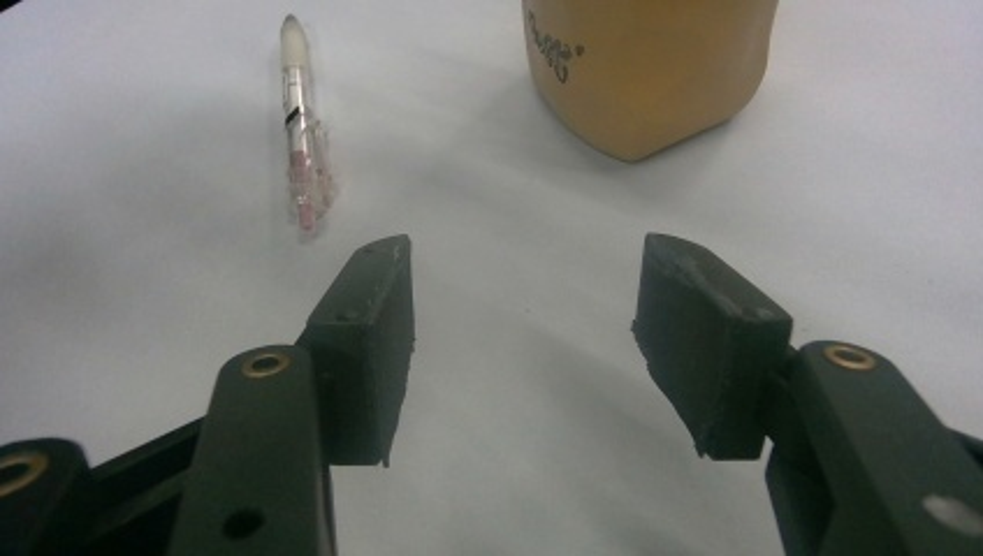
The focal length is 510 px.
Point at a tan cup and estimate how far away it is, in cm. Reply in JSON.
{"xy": [645, 66], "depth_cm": 13.7}
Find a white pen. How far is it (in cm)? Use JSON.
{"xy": [311, 188], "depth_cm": 18.0}
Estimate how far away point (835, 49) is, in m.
0.183
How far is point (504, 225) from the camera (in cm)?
16.4
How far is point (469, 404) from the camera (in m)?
0.133
